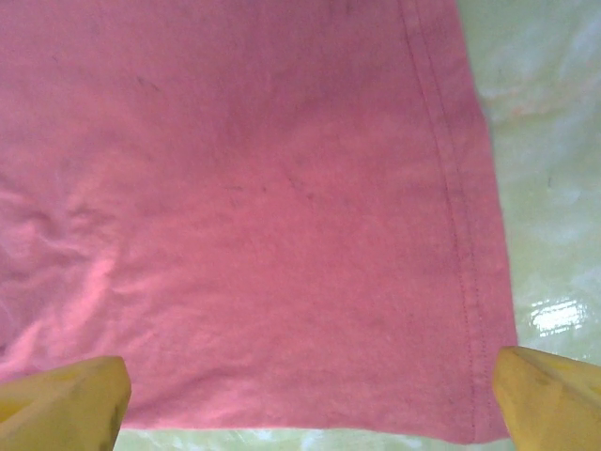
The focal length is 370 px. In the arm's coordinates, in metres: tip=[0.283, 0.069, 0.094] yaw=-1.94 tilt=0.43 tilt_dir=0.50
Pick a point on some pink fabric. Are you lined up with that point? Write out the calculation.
Pink fabric: at (249, 206)
Spot straight below the gripper: (367, 276)
Offset right in the picture ≈ -0.058 m
Offset up in the picture ≈ 0.032 m
Picture right, in the arm's axes = (cos(yaw), sin(yaw)) = (cos(-1.94), sin(-1.94)) = (-0.361, -0.933)
Picture up, in the arm's axes = (-sin(yaw), cos(yaw)) = (0.933, -0.361)
Move = offset right × picture right + offset up × picture up = -0.058 × (-0.361, -0.933) + 0.032 × (0.933, -0.361) = (0.051, 0.043) m
Target = tip + move = (0.283, 0.069) + (0.051, 0.043) = (0.334, 0.112) m
Length of the move = √(0.051² + 0.043²) = 0.067 m
Lined up (within 0.02 m)? 0.067 ≥ 0.02, so no
